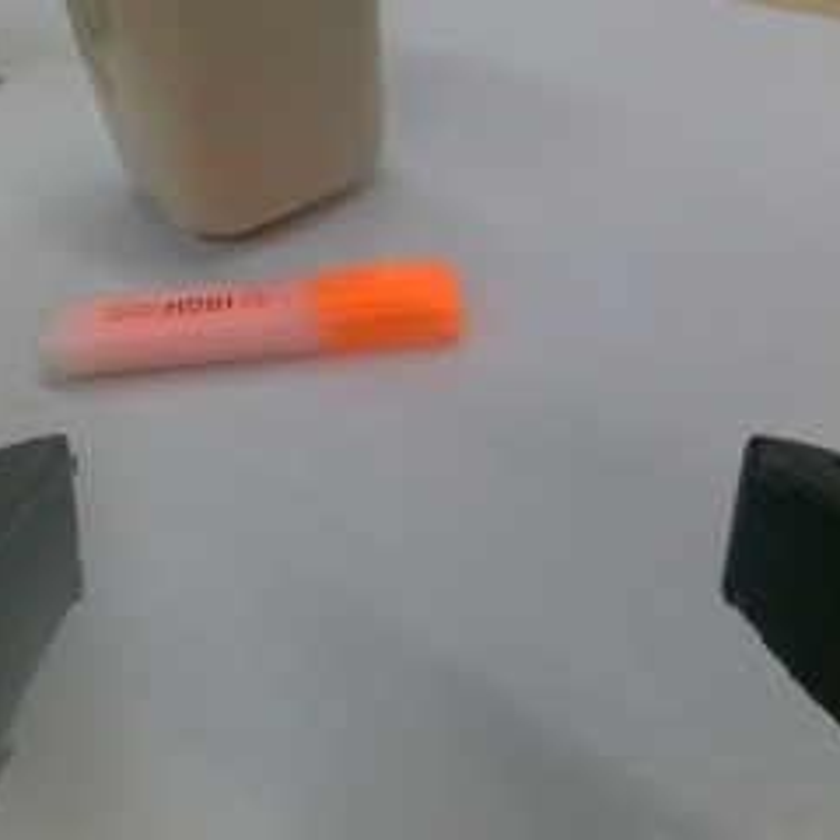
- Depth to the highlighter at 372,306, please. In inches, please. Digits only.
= 8.1
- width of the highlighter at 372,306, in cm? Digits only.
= 2.0
